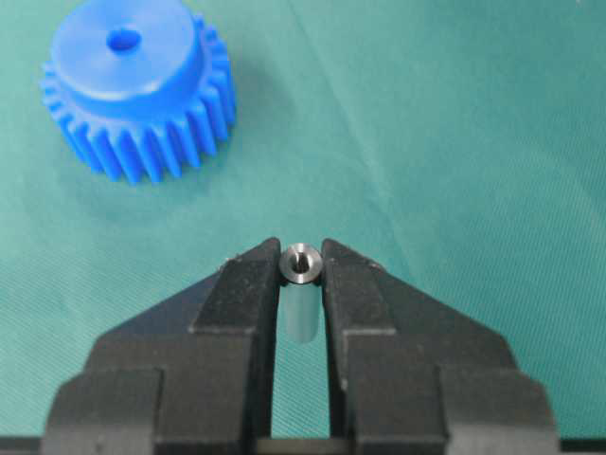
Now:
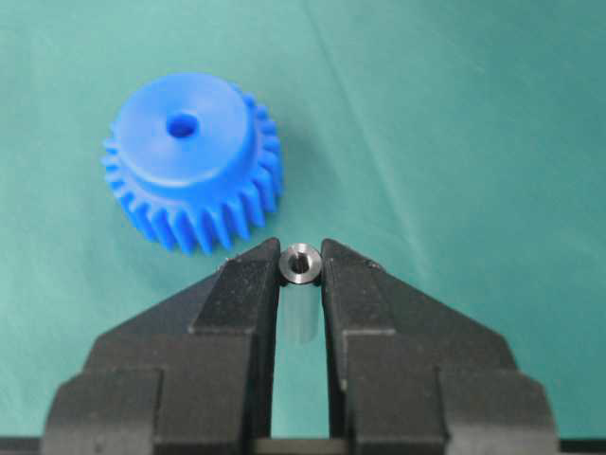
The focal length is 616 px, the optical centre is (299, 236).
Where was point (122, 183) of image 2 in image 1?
[61, 105]
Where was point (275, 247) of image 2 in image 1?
on the gripper
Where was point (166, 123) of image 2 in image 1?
[106, 38]
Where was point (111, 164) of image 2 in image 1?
[49, 87]
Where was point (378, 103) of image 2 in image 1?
[336, 33]
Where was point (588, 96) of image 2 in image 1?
[553, 22]
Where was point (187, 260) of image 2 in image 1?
[133, 189]
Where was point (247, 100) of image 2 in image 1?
[196, 20]
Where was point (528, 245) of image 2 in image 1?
[493, 167]
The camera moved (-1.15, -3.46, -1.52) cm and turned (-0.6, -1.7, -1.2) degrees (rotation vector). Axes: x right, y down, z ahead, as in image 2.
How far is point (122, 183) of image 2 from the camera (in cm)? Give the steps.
In image 1: (61, 105)
Lens distortion: small
Corrected for the turn = (61, 105) rotated by (0.6, 1.7, 1.2) degrees = (84, 95)
Disparity in y = 95 - 183 = -88 px
Pixels from centre = 95 - 236 = -141 px
Depth = (focal length × move down - pixels from centre × move ahead) / disparity = (616 × (-3.46) - (-141) × (-1.52)) / (-88) = (-2131.36 - 214.32) / (-88) = -2345.68 / (-88) = 26.7 cm
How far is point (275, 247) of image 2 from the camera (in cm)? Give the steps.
In image 1: it moves with the camera, so can't triangulate
Depth ≈ 14.2 cm
